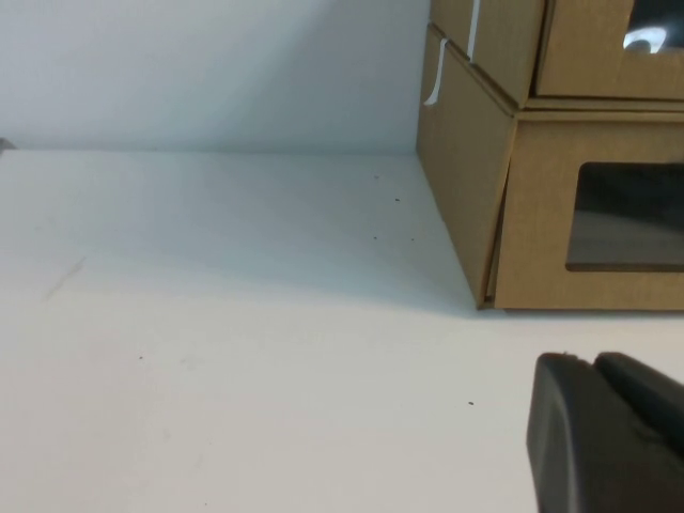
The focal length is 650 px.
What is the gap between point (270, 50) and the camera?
0.716 metres

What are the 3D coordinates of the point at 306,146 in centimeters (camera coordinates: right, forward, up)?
(-3.7, 77.0, 13.7)

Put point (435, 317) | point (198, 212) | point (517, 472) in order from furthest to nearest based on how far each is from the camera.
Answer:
point (198, 212) > point (435, 317) > point (517, 472)

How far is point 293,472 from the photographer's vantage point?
1.098 ft

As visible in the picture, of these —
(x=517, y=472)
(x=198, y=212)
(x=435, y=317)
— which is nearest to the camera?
(x=517, y=472)

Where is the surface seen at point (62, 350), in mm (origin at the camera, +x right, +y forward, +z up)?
(-178, 424, -56)

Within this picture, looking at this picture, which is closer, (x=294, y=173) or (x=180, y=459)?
(x=180, y=459)

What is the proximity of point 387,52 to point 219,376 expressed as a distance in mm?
459

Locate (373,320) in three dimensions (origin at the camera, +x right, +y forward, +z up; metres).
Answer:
(0.025, 0.459, -0.041)

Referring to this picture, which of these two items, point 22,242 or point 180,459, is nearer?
point 180,459

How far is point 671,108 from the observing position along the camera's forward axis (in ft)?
1.304

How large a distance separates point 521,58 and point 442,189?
0.213 metres

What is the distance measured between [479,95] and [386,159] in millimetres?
277

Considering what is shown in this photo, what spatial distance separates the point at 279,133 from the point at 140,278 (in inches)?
12.39

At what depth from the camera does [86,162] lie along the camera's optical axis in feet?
2.380

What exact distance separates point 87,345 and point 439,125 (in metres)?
0.378

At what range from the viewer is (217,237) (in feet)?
1.867

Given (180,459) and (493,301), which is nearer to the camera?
(180,459)

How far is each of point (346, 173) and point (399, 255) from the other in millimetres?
197

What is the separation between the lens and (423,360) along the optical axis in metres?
0.419

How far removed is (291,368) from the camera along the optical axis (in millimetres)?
410

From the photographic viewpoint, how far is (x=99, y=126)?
2.463ft

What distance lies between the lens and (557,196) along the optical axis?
42.7cm
